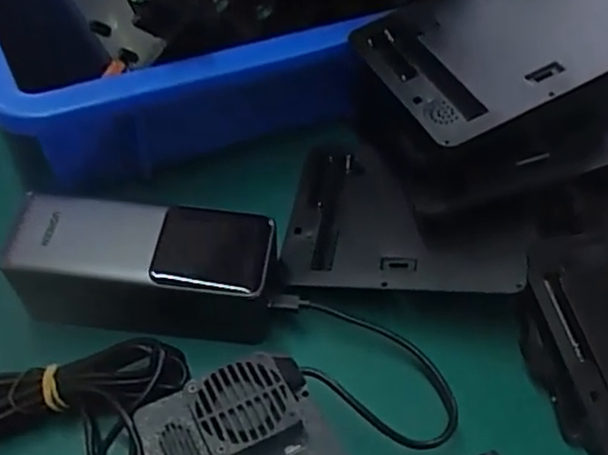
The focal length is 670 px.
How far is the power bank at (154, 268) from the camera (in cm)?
34.4
